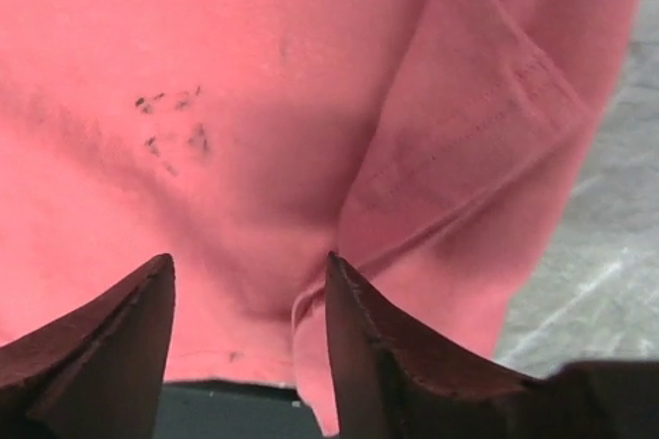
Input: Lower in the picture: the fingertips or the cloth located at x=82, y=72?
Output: the fingertips
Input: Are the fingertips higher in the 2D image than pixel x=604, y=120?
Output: no
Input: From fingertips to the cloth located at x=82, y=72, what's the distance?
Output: 77 mm
